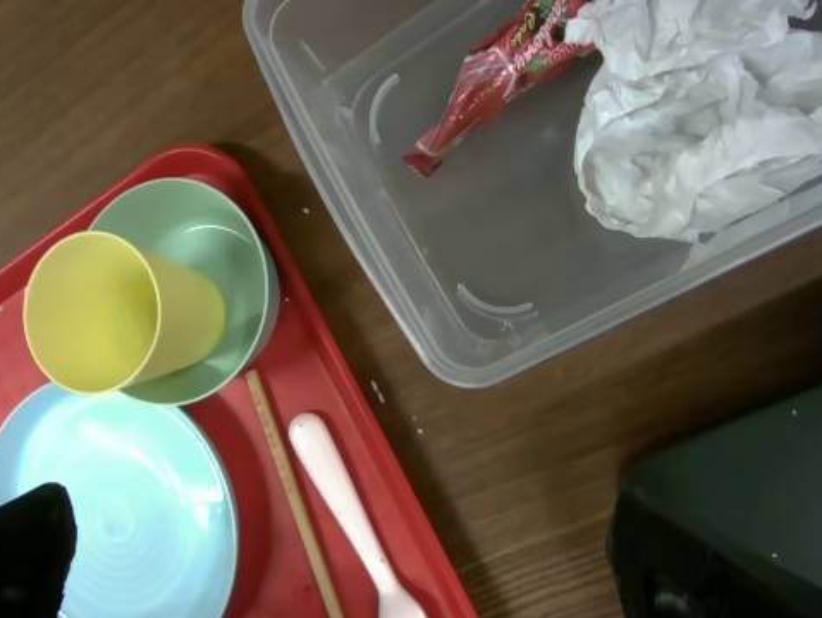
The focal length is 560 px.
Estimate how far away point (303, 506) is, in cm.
31.0
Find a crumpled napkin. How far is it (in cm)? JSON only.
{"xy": [705, 104], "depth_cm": 25.0}
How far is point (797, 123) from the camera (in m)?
0.232
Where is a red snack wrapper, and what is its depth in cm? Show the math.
Pixel: (501, 69)
Endpoints: (472, 48), (510, 98)
Apparent span = sqrt((510 - 472)^2 + (98 - 48)^2) = 63 px
Real span ≈ 3.2 cm
Depth = focal length * real span / apparent span = 560 * 3.2 / 63 = 28.4 cm
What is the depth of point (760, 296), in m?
0.258
